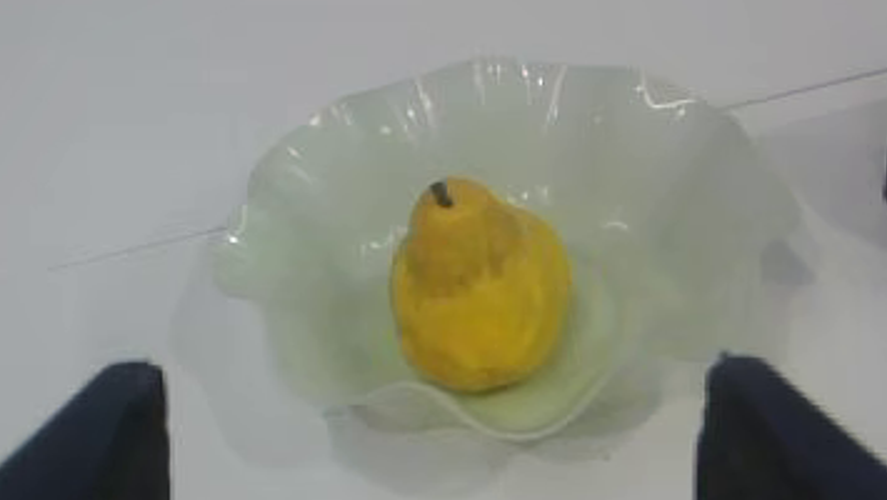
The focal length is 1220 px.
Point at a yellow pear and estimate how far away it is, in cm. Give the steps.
Pixel: (483, 283)
Edges: (396, 258), (563, 325)
Size in pixels = √((563 − 396)² + (325 − 258)²) = 180 px
Real size ≈ 6.6 cm
Depth = focal length × real size / size in pixels = 1220 × 6.6 / 180 = 44.7 cm
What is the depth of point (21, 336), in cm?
52.7
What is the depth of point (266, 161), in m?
0.513
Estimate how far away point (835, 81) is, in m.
0.615
